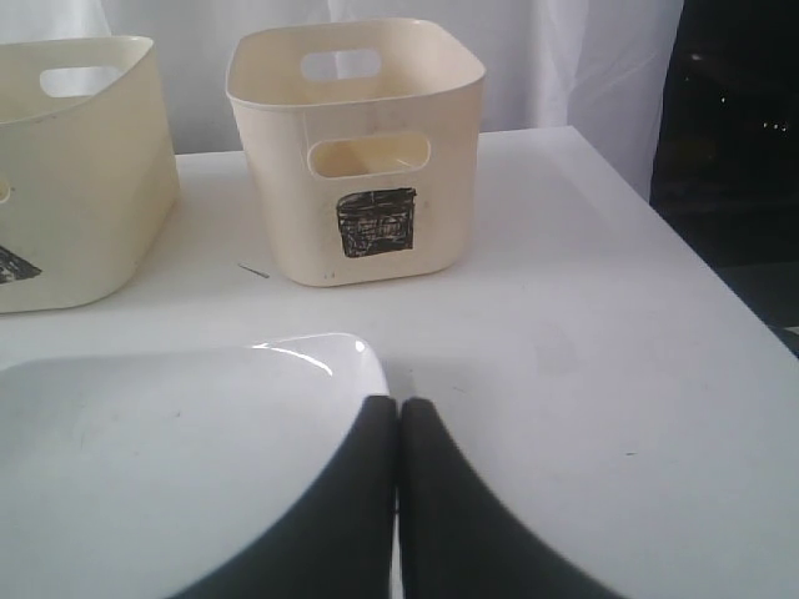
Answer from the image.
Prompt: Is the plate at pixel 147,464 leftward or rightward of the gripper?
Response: Left.

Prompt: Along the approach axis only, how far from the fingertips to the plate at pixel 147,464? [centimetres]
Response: 17.4cm.

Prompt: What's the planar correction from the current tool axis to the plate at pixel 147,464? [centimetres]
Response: 13.1cm to the left, 14.0cm down.

